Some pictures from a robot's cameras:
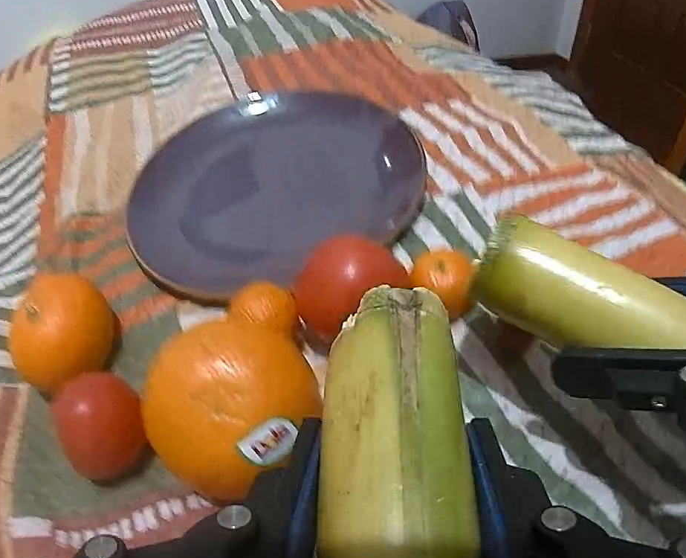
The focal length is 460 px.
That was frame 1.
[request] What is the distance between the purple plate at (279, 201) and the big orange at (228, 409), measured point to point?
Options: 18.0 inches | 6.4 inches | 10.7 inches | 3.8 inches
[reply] 6.4 inches
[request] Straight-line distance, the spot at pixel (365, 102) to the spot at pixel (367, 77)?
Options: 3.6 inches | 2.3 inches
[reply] 3.6 inches
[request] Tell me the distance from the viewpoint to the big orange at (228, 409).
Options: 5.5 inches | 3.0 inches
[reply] 5.5 inches
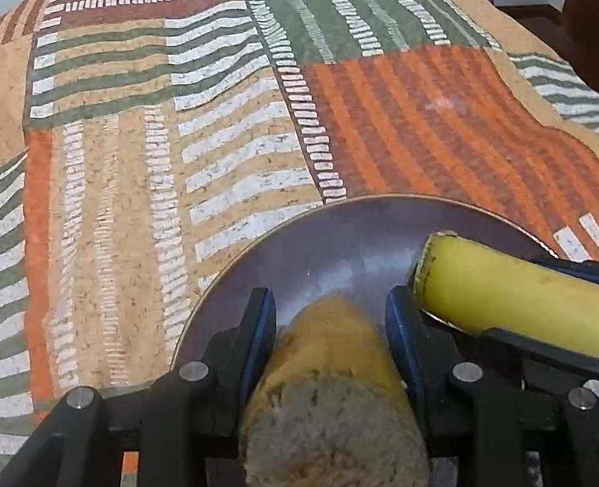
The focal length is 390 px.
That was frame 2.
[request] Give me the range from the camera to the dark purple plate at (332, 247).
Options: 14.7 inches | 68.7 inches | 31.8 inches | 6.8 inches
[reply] 6.8 inches
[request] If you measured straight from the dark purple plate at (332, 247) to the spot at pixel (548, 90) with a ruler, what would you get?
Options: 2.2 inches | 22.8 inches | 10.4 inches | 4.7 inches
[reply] 10.4 inches
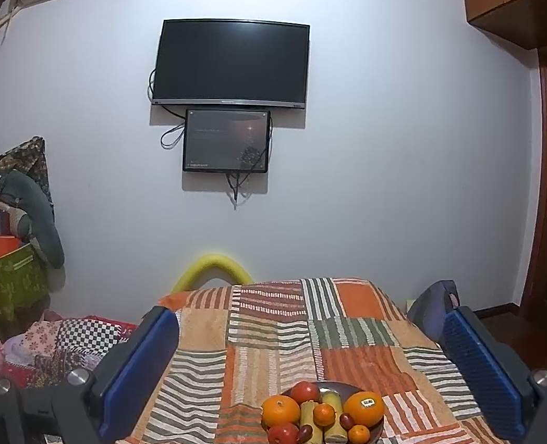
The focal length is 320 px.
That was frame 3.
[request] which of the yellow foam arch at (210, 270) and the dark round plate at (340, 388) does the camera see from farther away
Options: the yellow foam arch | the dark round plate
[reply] the yellow foam arch
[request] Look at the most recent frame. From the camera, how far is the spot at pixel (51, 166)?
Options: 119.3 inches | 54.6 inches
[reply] 54.6 inches
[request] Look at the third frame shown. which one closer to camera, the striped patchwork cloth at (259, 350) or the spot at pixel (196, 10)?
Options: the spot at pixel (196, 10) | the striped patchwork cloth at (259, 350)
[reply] the striped patchwork cloth at (259, 350)
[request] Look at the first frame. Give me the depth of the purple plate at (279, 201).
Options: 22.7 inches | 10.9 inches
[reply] 10.9 inches
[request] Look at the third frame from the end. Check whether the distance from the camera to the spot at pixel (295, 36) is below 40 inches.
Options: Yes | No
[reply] Yes
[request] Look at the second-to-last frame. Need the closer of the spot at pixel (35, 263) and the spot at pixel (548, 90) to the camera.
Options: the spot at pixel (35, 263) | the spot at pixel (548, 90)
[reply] the spot at pixel (35, 263)
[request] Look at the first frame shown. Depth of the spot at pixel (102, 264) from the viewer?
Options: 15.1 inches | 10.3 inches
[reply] 10.3 inches
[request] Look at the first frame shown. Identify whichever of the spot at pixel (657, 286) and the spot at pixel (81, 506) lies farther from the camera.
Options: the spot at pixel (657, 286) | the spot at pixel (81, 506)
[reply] the spot at pixel (81, 506)
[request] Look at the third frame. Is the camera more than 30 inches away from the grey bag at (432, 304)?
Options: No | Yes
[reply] Yes
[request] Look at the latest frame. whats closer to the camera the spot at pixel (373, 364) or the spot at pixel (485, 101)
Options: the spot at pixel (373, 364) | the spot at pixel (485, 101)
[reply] the spot at pixel (373, 364)
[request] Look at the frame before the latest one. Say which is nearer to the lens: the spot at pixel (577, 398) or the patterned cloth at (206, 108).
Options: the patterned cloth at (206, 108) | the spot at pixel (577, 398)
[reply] the spot at pixel (577, 398)
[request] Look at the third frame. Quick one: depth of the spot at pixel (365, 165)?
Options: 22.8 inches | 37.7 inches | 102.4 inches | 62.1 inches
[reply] 62.1 inches
